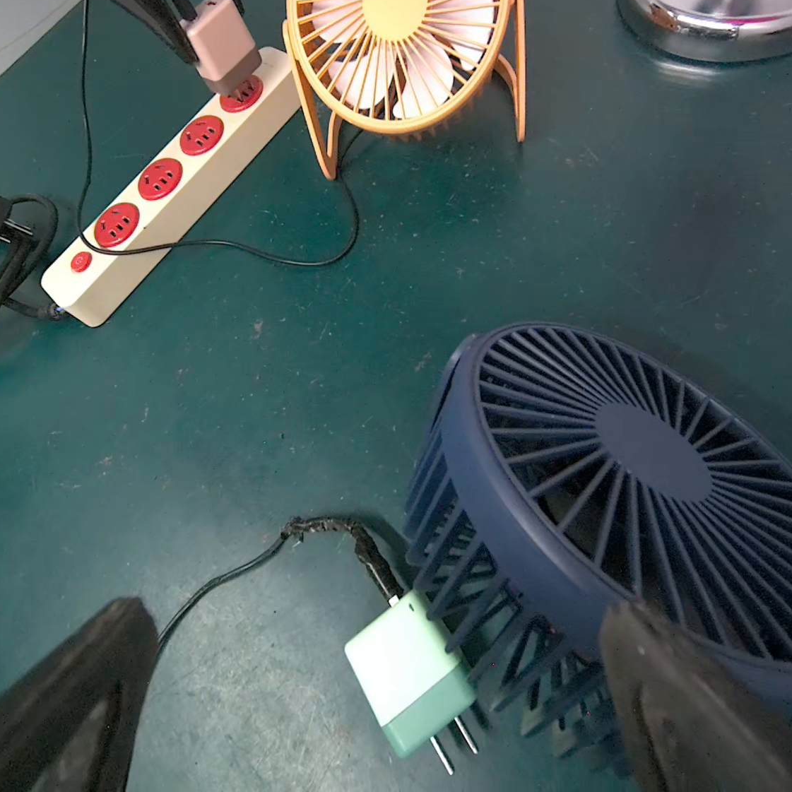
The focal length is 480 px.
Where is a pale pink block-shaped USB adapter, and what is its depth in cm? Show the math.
Position in the image: (222, 43)
Opposite edges: (197, 56), (247, 29)
Size in the image = √((247 - 197)² + (56 - 29)²) = 57 px
Actual size ≈ 3.9 cm
Distance from the camera = focal length × actual size / size in the image = 480 × 3.9 / 57 = 32.8 cm
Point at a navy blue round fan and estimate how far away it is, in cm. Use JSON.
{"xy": [651, 487], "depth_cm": 14.5}
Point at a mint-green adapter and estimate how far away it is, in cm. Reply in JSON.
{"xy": [408, 677], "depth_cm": 20.0}
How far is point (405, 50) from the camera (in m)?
0.288
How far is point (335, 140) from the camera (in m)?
0.351
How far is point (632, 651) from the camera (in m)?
0.089
